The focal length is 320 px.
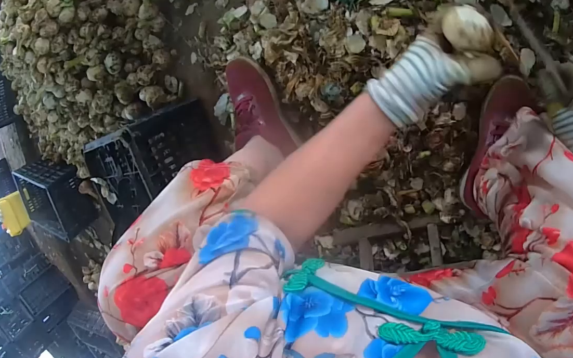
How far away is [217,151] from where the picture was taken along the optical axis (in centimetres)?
78.3

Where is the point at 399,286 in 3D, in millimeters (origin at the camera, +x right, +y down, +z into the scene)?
(82, 81, 218)

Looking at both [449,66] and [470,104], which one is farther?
[470,104]

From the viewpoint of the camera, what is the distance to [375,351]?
0.559 feet

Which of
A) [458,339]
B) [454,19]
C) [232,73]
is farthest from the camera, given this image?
[232,73]

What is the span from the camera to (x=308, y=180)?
0.307 m

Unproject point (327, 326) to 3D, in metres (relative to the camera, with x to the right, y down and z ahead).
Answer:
(0.025, 0.099, 0.197)

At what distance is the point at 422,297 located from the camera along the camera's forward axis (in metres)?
0.204

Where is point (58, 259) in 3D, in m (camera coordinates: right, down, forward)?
(-1.930, 0.703, 2.119)

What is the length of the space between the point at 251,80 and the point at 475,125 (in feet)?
1.337

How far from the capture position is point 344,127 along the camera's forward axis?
29.7 centimetres

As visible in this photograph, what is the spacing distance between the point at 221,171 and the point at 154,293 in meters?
0.223

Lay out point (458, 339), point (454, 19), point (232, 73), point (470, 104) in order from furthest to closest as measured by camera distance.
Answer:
1. point (232, 73)
2. point (470, 104)
3. point (454, 19)
4. point (458, 339)

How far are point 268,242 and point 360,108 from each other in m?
0.150

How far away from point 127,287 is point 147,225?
92 millimetres

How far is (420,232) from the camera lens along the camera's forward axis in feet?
1.946

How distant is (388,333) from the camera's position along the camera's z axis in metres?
0.178

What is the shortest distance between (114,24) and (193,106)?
34.8 cm

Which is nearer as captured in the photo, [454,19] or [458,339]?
[458,339]

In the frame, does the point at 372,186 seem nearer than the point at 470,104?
No

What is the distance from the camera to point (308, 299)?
22.3 cm

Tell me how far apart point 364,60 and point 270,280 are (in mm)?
386

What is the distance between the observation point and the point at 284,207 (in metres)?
0.316
